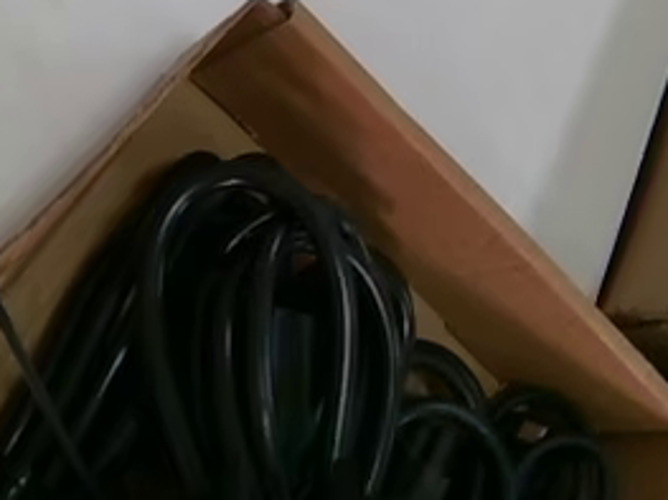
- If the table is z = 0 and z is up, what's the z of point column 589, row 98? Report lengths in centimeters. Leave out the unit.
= 0.0
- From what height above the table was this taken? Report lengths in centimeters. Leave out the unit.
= 24.2
